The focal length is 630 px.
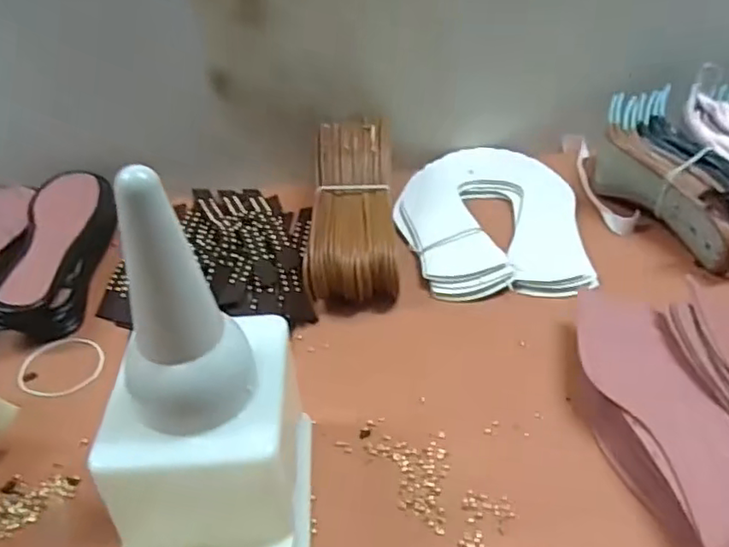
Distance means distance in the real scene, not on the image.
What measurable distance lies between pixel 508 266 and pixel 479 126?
23.2 cm

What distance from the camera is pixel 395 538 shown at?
0.397 meters

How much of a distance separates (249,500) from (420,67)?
51.2 cm

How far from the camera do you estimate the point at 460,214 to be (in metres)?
0.641

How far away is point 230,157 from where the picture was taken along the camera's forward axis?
0.710 meters

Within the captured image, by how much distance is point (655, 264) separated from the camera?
594 millimetres

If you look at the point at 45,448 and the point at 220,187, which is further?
the point at 220,187

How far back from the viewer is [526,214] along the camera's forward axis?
0.640 m

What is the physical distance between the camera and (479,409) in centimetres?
47.0

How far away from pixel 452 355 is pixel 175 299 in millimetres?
277

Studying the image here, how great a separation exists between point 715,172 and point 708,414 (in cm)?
27.7

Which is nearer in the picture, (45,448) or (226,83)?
(45,448)

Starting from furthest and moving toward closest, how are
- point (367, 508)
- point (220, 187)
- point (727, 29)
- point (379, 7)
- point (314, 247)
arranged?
point (727, 29), point (220, 187), point (379, 7), point (314, 247), point (367, 508)

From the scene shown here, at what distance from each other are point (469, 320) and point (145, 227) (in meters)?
0.330

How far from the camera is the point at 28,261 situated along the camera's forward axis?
0.556m

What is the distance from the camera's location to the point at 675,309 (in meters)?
0.477

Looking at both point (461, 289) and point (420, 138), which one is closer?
point (461, 289)

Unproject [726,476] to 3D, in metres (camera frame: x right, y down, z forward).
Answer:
(0.221, 0.124, 0.384)

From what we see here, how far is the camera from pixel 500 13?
68.1 centimetres

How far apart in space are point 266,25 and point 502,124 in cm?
29.0

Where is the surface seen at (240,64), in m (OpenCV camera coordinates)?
(-0.131, -0.220, 0.663)

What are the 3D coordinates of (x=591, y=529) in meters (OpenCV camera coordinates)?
(0.141, 0.159, 0.390)

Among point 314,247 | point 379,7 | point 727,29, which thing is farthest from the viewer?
point 727,29
